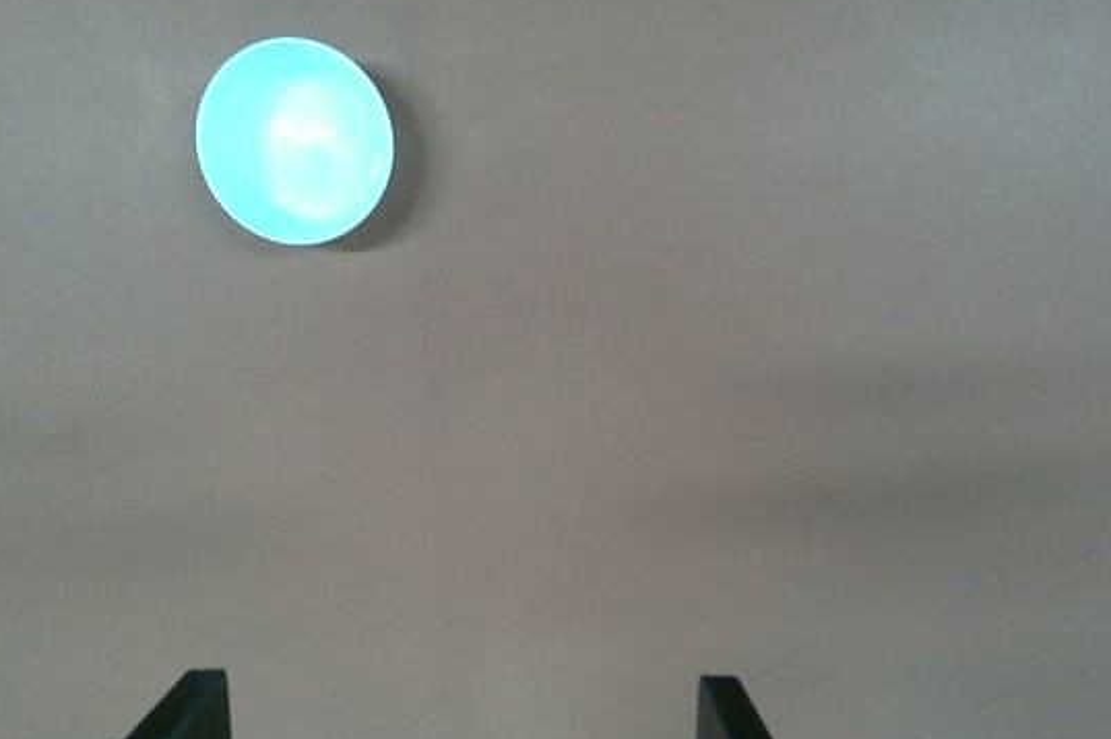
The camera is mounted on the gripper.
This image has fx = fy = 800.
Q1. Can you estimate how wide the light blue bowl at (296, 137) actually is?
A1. approximately 11.7 cm

